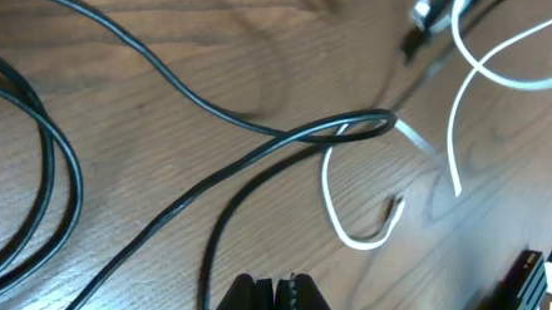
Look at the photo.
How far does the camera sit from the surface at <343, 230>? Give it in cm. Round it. 32 cm.
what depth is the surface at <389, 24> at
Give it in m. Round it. 0.35 m.
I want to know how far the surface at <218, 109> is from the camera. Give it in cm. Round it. 24 cm.
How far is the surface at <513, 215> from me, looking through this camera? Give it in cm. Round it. 54 cm.
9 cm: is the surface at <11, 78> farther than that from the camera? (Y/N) Y.
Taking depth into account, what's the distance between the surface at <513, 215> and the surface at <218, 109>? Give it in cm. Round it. 48 cm.
